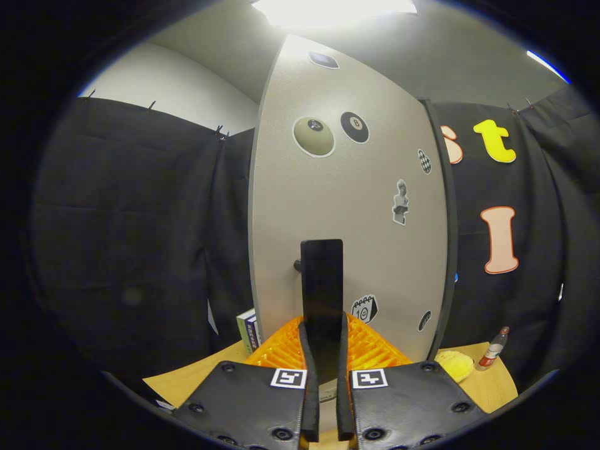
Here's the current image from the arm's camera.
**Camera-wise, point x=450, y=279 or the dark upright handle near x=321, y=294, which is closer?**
the dark upright handle near x=321, y=294

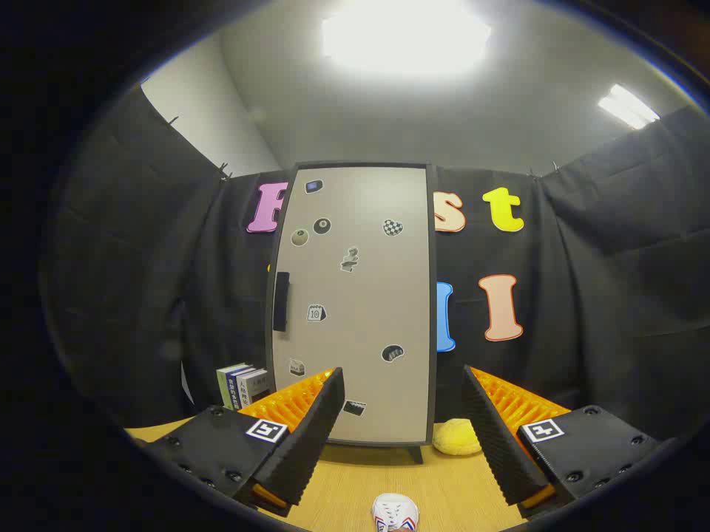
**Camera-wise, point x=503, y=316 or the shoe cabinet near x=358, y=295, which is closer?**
the shoe cabinet near x=358, y=295

